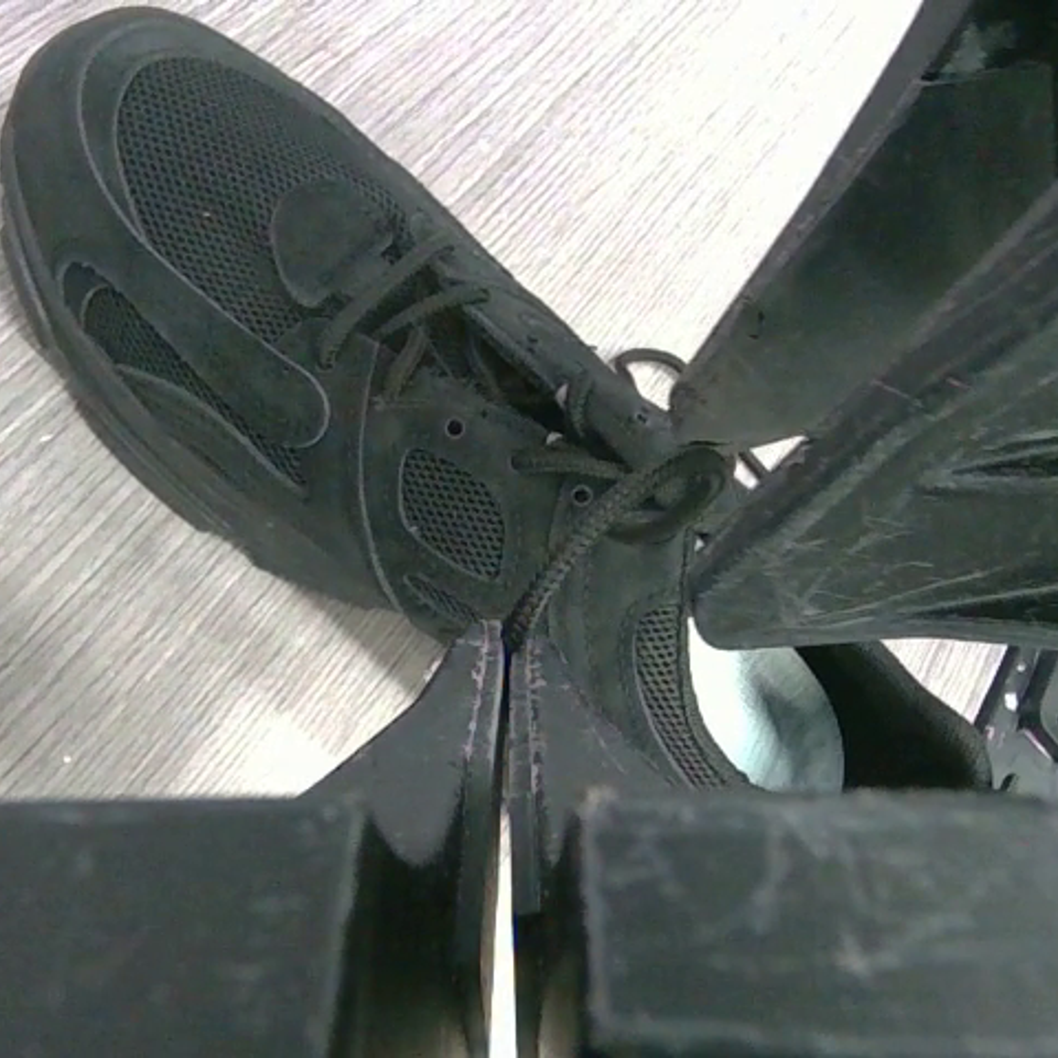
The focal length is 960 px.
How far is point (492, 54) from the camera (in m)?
0.32
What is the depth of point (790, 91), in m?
0.39
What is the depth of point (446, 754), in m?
0.09
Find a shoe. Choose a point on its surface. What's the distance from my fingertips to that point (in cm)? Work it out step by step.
Where the fingertips would meet: pixel (497, 649), depth ≈ 14.9 cm
Shoe: pixel (351, 402), depth ≈ 19.9 cm
Ahead = object depth - fingertip depth = 19.9 - 14.9 = 5.0 cm
Right of the fingertips ≈ -3.2 cm
Down from the fingertips ≈ -4.5 cm
Straight-line distance = sqrt(ahead^2 + right^2 + down^2) = sqrt(5.0^2 + (-3.2)^2 + (-4.5)^2) = 7.4 cm
